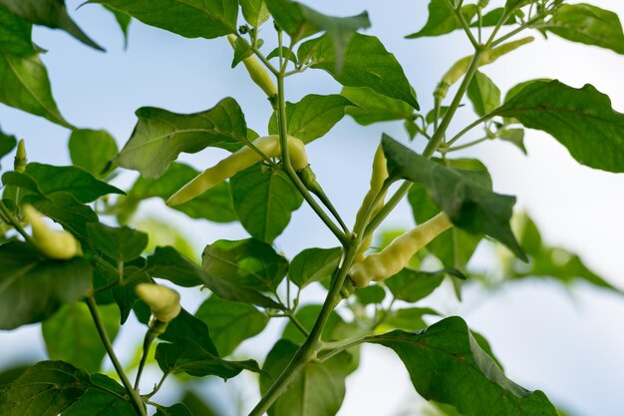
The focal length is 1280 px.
How far back from the lens is the green leaf at (x=457, y=194)? Answer in mm. A rough figure will do. Just the number. -> 369
How far back from the lens is the green stem at (x=431, y=145)? Answer in mm. A rough figure will do. Just the number. -> 462
How far back from the lens is the curved pepper pod at (x=240, y=165)? Answer in mm. A rough figure will do. Just the number. -> 445
How far back from the lens is the point at (x=542, y=102)? Answer in mm. A rough figure will do. Just the number. -> 464
How far back from the lens is the point at (x=34, y=72)? Answer in mm. A rough figure will do. Just the number. -> 446
